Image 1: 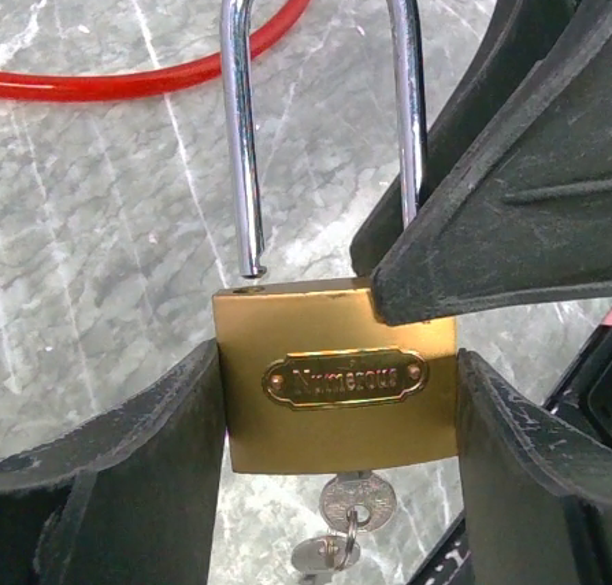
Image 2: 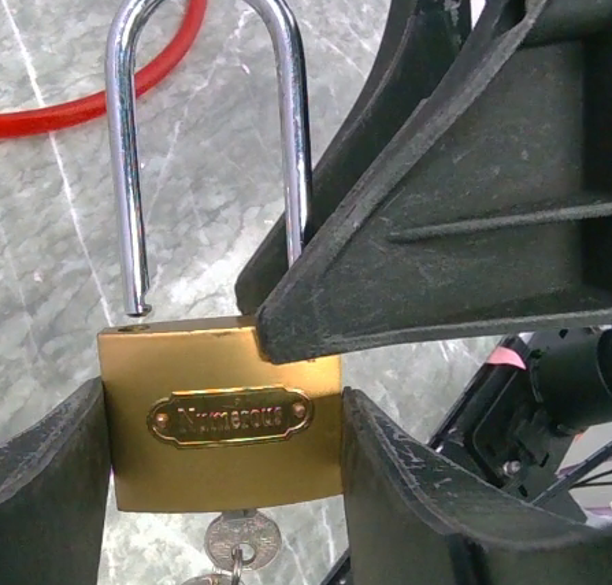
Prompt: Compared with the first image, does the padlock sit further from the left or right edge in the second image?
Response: right

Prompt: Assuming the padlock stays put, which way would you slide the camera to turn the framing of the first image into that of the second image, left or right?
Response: right

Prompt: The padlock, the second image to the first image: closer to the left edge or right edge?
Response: right edge

